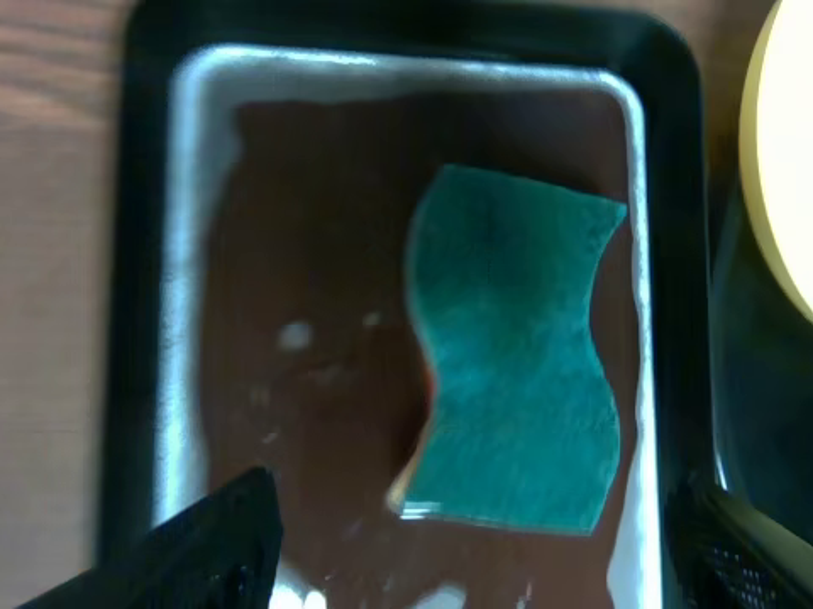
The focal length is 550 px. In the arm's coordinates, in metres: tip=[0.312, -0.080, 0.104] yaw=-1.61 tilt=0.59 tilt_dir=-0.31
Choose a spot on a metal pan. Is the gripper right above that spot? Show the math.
Metal pan: at (183, 339)
Going straight down, the gripper lands at: (420, 433)
Error right in the image ~ -0.081 m
Error up in the image ~ 0.031 m
Image right, in the arm's axes = (cos(yaw), sin(yaw)) = (cos(-1.61), sin(-1.61)) = (-0.039, -0.999)
Image up, in the arm's axes = (-sin(yaw), cos(yaw)) = (0.999, -0.039)
Move = error right * image right + error up * image up = -0.081 * (-0.039, -0.999) + 0.031 * (0.999, -0.039) = (0.034, 0.080) m
Target = tip + move = (0.312, -0.080) + (0.034, 0.080) = (0.346, 0.000) m
Distance to move = sqrt(0.034**2 + 0.080**2) = 0.087 m
Lined up (within 0.02 m)? 0.087 >= 0.02, so no
